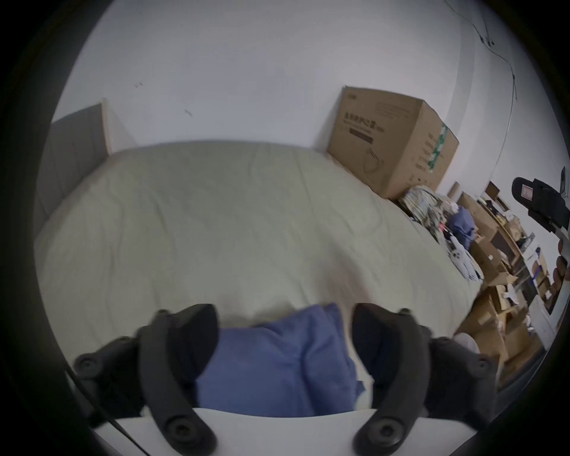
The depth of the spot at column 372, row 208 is 58 cm.
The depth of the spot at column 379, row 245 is 42 cm.
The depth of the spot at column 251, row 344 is 18 cm.
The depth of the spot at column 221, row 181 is 50 cm.
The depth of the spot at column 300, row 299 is 27 cm.
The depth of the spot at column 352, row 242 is 41 cm.
